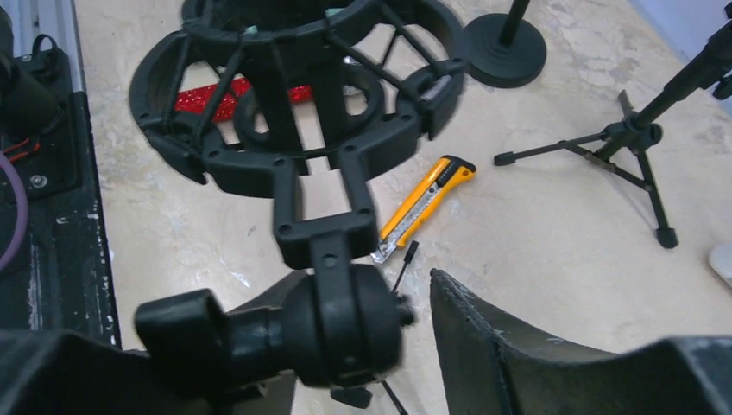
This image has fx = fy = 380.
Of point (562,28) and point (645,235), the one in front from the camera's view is point (645,235).
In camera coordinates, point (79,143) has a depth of 41.3 cm.
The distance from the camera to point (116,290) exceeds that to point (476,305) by 25.7 cm.
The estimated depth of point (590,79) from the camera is 45.7 cm.
